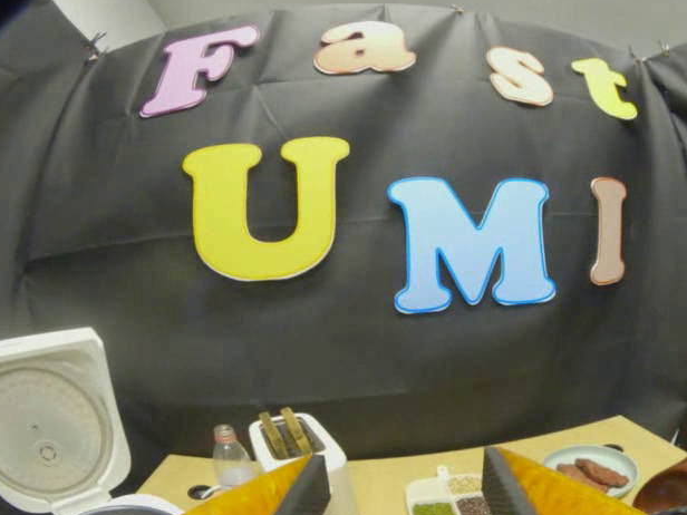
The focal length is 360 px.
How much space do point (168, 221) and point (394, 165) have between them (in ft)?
1.67

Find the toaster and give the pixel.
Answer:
[296, 454]

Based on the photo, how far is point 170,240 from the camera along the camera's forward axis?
0.71m

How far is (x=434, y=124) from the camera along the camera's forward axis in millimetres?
763

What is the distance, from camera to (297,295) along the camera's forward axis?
0.72 metres

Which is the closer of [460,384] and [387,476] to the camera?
[387,476]

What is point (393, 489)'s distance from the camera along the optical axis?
0.56 meters

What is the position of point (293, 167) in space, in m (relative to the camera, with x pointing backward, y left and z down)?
(-0.744, 0.111, -0.220)

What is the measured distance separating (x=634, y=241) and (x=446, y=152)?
585 millimetres

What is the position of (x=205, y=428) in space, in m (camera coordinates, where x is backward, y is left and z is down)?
(-0.679, 0.331, 0.420)

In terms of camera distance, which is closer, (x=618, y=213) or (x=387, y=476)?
(x=387, y=476)

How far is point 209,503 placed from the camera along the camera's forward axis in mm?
87

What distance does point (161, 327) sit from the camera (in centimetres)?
69.3

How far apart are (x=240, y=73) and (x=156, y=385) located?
859 millimetres

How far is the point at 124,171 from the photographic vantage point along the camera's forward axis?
2.369ft

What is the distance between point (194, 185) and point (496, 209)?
664mm

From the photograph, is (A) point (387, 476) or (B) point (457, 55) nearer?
(A) point (387, 476)

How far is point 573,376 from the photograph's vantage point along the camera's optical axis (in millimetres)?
715
